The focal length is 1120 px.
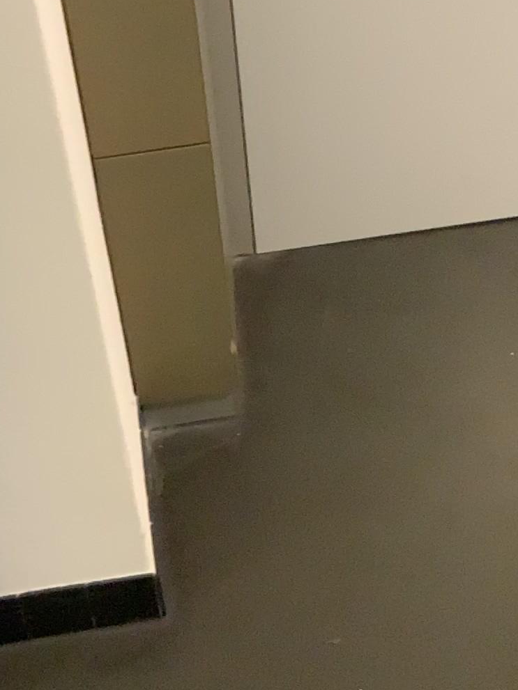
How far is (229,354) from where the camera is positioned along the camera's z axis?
201 cm

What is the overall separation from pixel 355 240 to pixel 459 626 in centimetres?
98

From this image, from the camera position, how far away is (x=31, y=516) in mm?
1572

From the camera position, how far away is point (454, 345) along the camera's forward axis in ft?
7.06

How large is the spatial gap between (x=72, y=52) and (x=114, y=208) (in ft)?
0.88

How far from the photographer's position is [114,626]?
1704mm

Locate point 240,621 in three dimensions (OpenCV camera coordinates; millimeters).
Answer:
(-28, 406, 1709)

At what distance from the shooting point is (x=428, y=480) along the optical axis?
189 centimetres

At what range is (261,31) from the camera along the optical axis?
2.08 metres

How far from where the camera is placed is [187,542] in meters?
1.83

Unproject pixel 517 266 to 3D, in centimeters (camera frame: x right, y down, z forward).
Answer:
(54, -16, 232)

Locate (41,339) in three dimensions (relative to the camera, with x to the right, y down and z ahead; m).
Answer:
(-0.27, -0.01, 1.38)

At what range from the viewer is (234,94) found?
2.16 m

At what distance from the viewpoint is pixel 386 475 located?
1906mm
